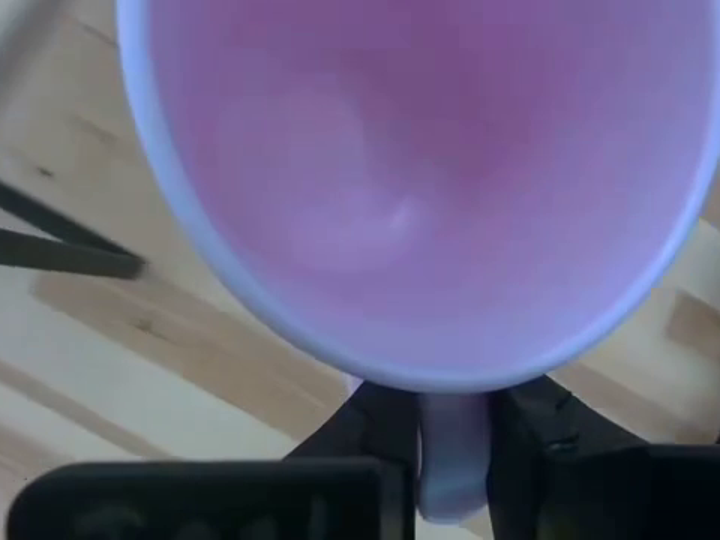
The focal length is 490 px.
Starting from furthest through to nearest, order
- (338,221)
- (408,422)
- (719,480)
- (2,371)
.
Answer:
(2,371)
(338,221)
(408,422)
(719,480)

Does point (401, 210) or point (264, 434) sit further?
point (264, 434)

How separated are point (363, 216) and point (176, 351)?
15.2cm

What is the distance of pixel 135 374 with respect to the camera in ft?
0.822

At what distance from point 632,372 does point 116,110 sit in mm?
315

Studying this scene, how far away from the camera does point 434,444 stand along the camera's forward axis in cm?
8.4

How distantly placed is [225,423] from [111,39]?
0.683 feet

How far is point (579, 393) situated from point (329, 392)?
139mm

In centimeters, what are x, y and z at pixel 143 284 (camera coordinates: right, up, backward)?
(-11.0, -0.7, -25.4)

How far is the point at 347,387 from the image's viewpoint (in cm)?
25.7

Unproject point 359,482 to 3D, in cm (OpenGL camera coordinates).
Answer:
(0.0, -1.6, -3.6)

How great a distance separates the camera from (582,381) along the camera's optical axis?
265 mm

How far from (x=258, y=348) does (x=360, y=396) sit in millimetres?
188

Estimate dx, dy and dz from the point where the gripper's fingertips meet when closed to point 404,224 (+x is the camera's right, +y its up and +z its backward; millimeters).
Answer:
(-3, 33, -42)

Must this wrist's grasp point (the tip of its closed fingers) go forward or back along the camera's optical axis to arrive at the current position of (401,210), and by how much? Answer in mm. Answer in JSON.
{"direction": "forward", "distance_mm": 43}

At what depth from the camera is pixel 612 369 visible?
0.874ft

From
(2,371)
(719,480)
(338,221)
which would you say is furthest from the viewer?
(2,371)

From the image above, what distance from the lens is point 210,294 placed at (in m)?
0.256

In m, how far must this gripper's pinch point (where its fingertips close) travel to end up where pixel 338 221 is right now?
0.055

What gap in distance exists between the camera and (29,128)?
0.838 ft

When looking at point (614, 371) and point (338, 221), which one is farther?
point (614, 371)

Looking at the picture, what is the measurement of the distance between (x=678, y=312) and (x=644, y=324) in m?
0.023

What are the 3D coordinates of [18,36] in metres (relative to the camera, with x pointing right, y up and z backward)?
(-0.174, 0.119, -0.258)

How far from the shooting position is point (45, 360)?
0.248 metres

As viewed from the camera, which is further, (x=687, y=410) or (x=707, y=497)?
(x=687, y=410)

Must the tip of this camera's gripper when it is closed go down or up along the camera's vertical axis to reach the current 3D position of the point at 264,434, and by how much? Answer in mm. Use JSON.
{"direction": "down", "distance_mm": 65}

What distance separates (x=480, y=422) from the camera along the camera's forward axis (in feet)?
0.271
